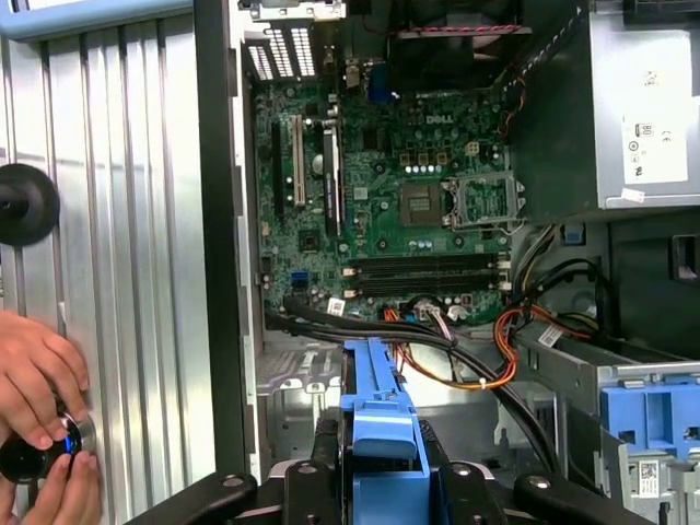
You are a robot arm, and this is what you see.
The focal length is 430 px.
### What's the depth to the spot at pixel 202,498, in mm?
95mm

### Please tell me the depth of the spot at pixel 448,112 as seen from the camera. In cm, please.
42.5cm

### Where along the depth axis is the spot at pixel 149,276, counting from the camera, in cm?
44.2cm

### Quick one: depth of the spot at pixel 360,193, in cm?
42.5cm

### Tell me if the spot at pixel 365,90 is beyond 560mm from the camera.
nope

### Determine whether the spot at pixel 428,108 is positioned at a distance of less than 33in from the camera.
yep

